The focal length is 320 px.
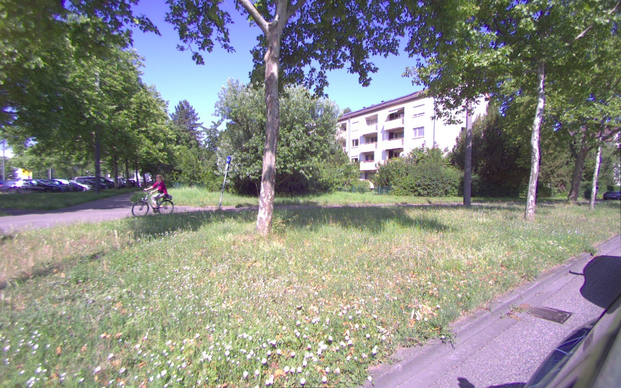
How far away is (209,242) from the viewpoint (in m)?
6.99

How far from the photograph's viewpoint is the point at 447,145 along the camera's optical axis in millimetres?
40045

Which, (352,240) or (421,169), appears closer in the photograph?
(352,240)

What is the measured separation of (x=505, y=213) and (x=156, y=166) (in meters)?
36.9

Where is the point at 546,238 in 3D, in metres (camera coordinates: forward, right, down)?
(8.12, 6.07, 1.18)

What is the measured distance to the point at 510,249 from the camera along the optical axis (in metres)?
6.99

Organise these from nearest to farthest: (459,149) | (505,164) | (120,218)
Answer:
(120,218), (505,164), (459,149)

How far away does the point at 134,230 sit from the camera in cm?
789

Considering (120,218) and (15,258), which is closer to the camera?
(15,258)

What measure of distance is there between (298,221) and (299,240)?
271cm

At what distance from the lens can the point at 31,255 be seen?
5.73 metres

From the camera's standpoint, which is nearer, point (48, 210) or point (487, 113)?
point (48, 210)

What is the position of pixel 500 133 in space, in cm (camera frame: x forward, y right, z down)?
(3646, 2209, -624)

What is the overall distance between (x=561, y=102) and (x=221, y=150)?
73.2 ft

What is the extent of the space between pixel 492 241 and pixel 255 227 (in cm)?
568

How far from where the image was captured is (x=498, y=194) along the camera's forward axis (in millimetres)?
36749

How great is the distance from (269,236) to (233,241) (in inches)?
33.3

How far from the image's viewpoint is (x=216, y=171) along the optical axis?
30.2m

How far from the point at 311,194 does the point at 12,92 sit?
804 inches

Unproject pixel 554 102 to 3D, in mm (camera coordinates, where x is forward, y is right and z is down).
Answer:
(18570, 14343, -4901)

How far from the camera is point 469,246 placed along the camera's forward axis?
22.9 ft

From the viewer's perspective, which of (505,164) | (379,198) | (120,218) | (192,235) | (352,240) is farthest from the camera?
(505,164)

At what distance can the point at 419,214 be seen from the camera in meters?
11.9
